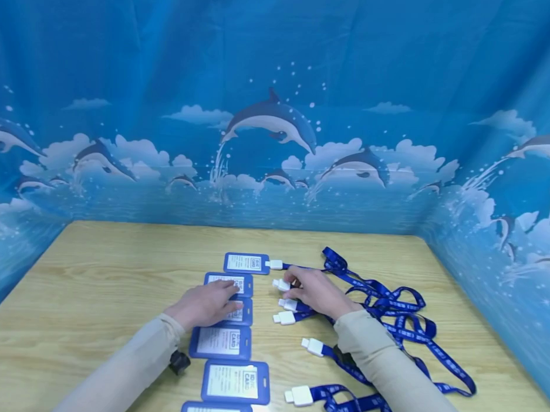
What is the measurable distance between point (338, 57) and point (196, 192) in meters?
0.43

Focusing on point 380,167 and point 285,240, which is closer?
point 380,167

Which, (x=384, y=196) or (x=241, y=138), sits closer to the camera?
(x=241, y=138)

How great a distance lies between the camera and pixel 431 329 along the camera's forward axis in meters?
0.59

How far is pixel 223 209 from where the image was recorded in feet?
2.37

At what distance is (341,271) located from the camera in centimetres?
69.9

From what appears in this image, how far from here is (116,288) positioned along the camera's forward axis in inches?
22.29

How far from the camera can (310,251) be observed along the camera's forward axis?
75.2cm

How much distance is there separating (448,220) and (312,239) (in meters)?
0.34

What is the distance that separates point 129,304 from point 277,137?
0.49 metres

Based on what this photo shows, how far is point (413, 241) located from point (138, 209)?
0.77 meters

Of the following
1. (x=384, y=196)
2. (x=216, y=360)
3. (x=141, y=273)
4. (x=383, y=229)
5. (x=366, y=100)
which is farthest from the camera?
(x=383, y=229)

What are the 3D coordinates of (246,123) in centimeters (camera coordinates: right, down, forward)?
(-5.7, -18.3, 55.0)

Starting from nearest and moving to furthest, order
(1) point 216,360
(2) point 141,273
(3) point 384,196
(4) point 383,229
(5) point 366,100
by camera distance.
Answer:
(1) point 216,360 < (5) point 366,100 < (2) point 141,273 < (3) point 384,196 < (4) point 383,229

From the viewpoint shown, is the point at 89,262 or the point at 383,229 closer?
the point at 89,262

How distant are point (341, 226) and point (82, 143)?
2.234 feet

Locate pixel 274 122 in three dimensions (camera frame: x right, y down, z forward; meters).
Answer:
(-0.003, -0.184, 0.559)

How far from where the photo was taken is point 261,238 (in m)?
0.76

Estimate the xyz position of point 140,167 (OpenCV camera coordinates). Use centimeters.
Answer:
(-30.5, -9.8, 59.8)

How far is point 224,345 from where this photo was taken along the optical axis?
1.648 ft

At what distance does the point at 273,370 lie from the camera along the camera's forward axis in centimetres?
48.3

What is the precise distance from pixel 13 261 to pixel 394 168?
34.84 inches

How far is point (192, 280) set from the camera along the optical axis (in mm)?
614
